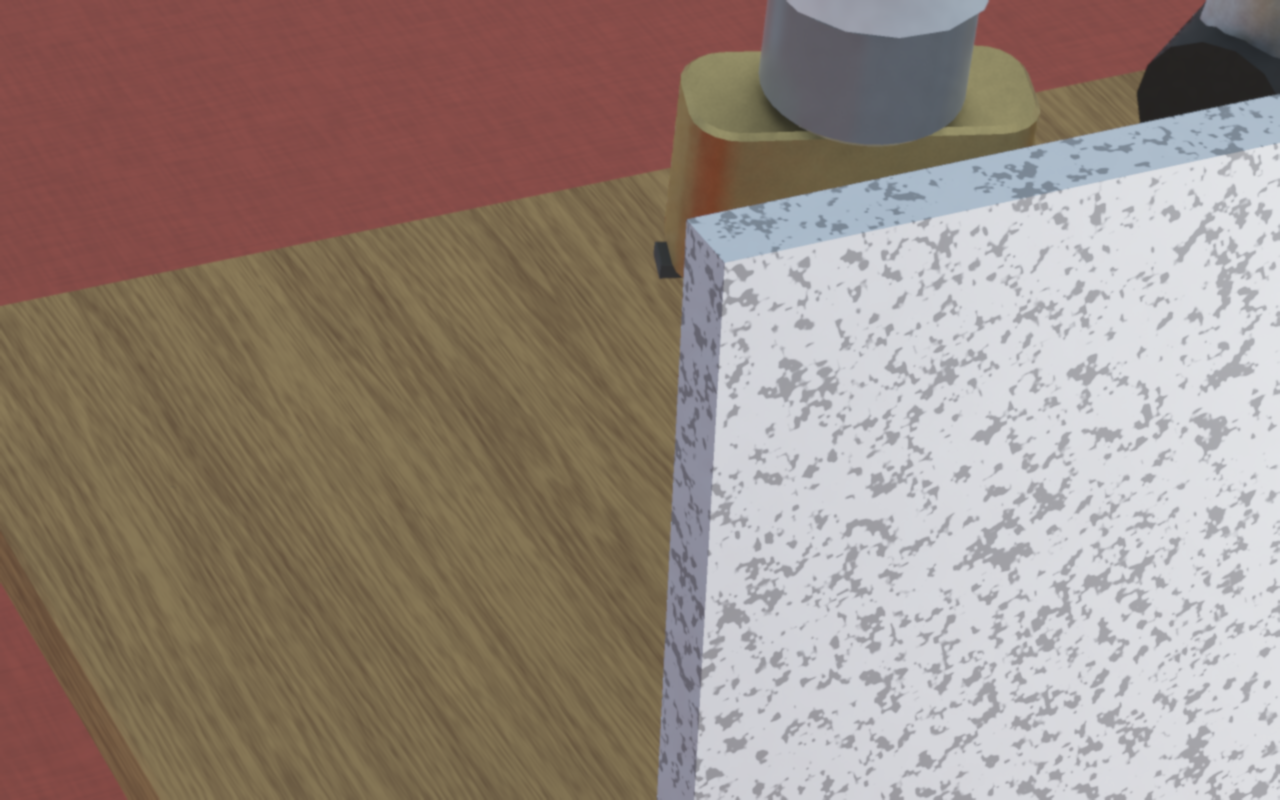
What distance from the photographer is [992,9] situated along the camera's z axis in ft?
11.458

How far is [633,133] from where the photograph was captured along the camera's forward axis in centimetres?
331.9

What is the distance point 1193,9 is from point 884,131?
2.152m

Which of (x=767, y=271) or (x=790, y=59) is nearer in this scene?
(x=767, y=271)

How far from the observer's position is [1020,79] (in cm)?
143.0

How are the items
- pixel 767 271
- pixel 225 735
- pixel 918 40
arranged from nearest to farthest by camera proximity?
pixel 767 271 < pixel 918 40 < pixel 225 735

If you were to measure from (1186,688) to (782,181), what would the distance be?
0.282 metres

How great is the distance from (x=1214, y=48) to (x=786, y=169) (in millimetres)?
317

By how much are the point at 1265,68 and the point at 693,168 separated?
0.336 m

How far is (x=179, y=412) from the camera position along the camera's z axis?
181.7 cm

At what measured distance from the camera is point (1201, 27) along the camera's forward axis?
5.540 feet

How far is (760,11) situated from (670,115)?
0.173 metres

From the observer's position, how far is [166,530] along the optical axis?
1.750m

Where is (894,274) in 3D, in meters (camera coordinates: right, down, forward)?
(0.058, -0.029, 1.067)

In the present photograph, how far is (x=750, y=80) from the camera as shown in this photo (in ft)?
4.651

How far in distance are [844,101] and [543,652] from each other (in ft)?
1.223

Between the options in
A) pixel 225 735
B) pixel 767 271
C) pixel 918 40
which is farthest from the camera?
pixel 225 735

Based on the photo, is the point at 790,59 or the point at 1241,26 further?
the point at 1241,26

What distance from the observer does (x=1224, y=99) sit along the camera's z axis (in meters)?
1.681

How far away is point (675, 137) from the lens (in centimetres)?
142.9

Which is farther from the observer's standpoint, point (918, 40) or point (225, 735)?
point (225, 735)

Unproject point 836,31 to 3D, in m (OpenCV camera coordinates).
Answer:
(0.058, -0.108, 1.370)

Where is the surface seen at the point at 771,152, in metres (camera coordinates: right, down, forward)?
(0.040, -0.075, 1.402)
